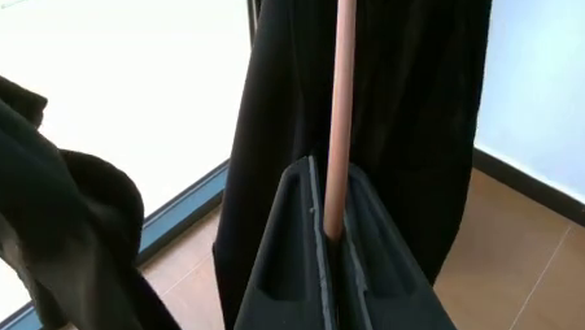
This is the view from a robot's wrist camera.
**I want to know how far the spot at pixel (494, 291) is from the spot at pixel (69, 135). (Unit: m) Round it.**
1.3

**2.2 m: is the spot at pixel (69, 135) farther than that from the camera?**
No.

**The spot at pixel (205, 212) vs the spot at pixel (196, 309), which is nearer the lens?**
spot at pixel (196, 309)

**Range to the spot at pixel (513, 292) in m? Round it.**
1.2

**Depth reading at the spot at pixel (545, 298) in m? Round it.**
1.2

